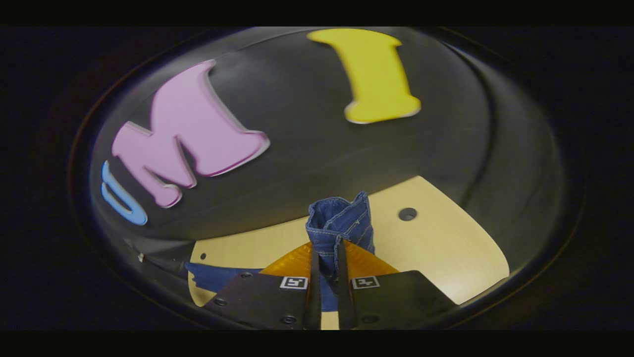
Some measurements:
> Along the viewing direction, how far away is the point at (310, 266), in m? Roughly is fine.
Estimated at 0.10 meters.
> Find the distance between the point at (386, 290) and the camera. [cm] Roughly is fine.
I'd say 5 centimeters.
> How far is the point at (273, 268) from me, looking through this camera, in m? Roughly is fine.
The point at (273, 268) sits about 0.09 meters away.
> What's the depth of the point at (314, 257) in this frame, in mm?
I'd say 110 millimeters.
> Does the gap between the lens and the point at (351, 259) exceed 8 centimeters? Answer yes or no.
Yes.
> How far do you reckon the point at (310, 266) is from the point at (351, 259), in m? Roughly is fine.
The distance is about 0.03 meters.
